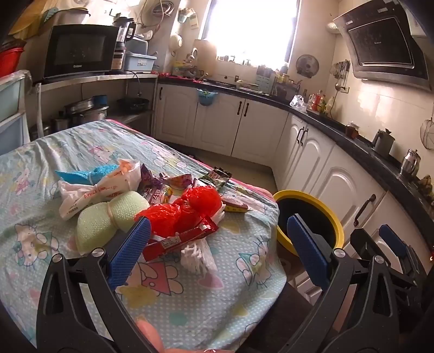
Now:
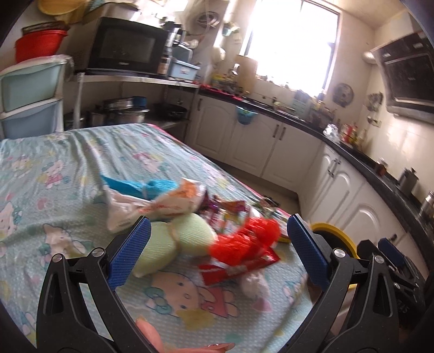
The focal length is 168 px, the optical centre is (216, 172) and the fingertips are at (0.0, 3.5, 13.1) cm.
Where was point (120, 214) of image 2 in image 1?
[69, 201]
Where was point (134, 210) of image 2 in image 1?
[81, 196]
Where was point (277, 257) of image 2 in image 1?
[214, 225]
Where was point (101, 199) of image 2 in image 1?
[58, 194]
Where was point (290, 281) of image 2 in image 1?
[245, 253]
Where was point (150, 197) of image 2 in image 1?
[95, 182]
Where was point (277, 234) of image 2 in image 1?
[216, 201]
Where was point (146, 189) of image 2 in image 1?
[91, 175]
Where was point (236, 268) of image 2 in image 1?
[171, 240]
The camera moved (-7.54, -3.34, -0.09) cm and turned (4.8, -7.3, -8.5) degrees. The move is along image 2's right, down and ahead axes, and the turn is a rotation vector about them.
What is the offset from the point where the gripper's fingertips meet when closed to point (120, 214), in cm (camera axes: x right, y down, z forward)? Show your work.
In image 1: (69, 201)
Lens distortion: too large to triangulate
Depth ≈ 21.6 cm
Right of the camera ≈ -14.4 cm
Down from the camera ≈ 6.2 cm
Offset = (right, down, depth) − fingertips = (-14.4, 6.2, 21.6) − (0.0, 3.5, 13.1) = (-14.4, 2.7, 8.5) cm
Between the fingers? no
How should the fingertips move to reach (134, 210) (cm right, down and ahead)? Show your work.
In image 1: (81, 196)
Lens distortion: too large to triangulate
Depth ≈ 23.2 cm
Right of the camera ≈ -12.7 cm
Down from the camera ≈ 5.8 cm
Offset = (right, down, depth) − fingertips = (-12.7, 5.8, 23.2) − (0.0, 3.5, 13.1) = (-12.7, 2.3, 10.1) cm
Between the fingers? no
